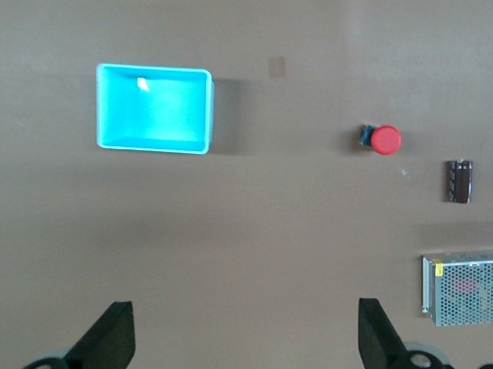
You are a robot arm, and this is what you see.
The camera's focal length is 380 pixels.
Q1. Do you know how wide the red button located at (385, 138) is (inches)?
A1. Roughly 1.5 inches.

